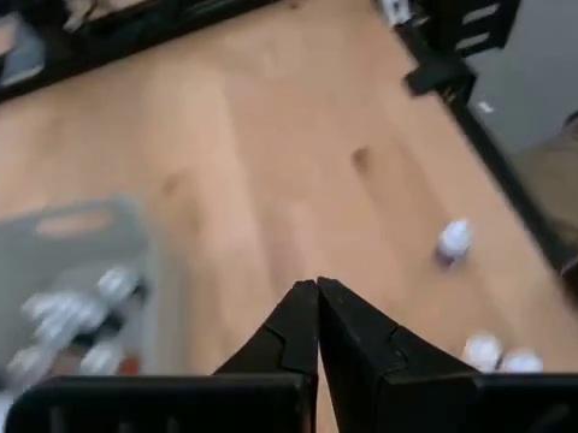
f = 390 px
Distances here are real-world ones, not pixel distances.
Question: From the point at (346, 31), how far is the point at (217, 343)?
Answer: I get 344 mm.

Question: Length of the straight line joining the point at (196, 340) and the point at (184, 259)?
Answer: approx 70 mm

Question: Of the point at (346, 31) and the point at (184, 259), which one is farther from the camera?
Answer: The point at (346, 31), by depth.

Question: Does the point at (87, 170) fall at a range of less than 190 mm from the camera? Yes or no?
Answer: no

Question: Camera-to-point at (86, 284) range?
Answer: About 324 mm from the camera.

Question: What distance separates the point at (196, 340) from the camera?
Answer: 287 mm.

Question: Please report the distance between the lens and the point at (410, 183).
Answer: It's about 319 mm away.

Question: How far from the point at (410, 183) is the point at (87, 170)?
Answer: They're about 315 mm apart.

